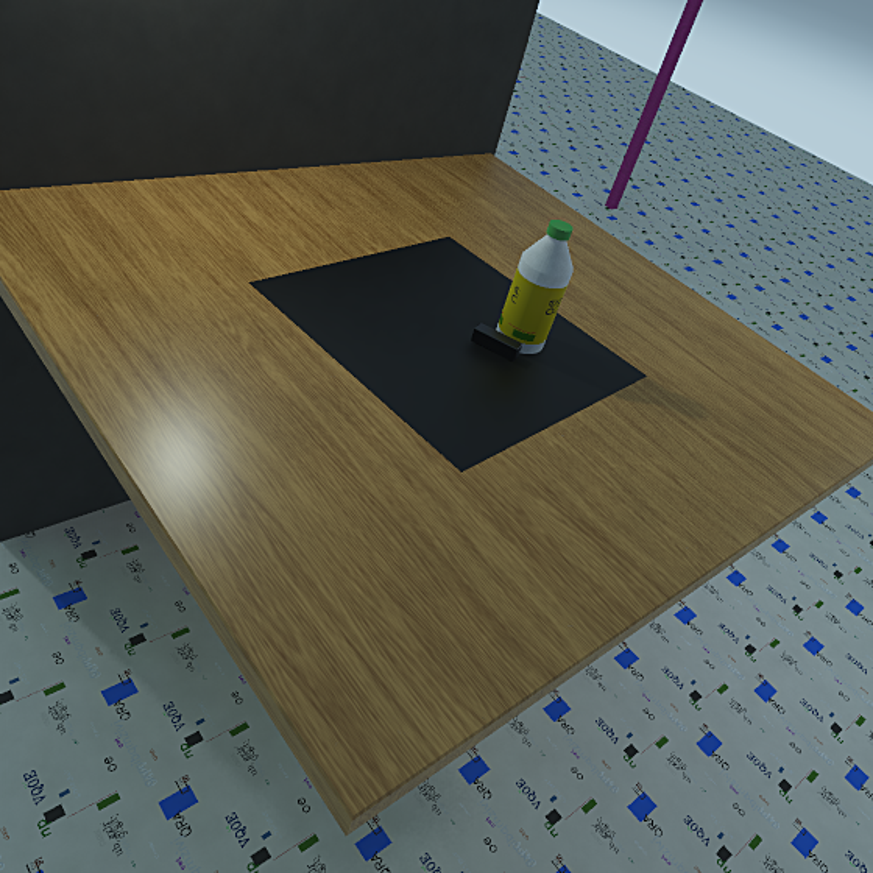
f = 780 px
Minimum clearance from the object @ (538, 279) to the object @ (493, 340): 0.7 cm
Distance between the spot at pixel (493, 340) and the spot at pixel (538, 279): 9.8 cm
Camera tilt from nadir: 51°
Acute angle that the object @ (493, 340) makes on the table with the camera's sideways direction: 29°
